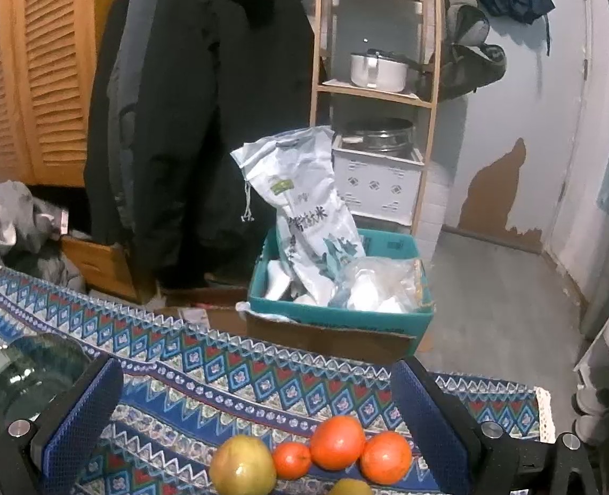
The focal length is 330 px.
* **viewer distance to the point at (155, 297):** 41.1 inches
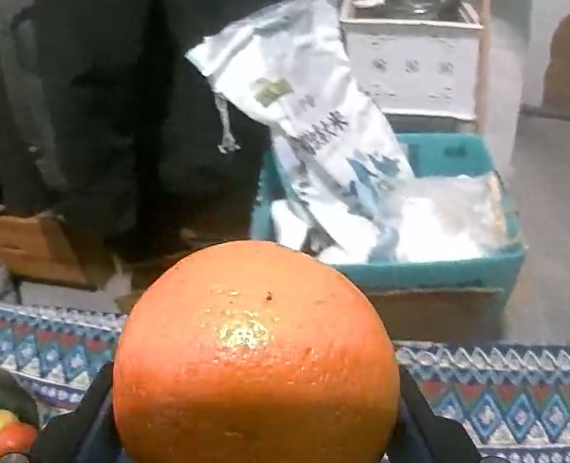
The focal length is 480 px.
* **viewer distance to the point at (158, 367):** 3.4 inches
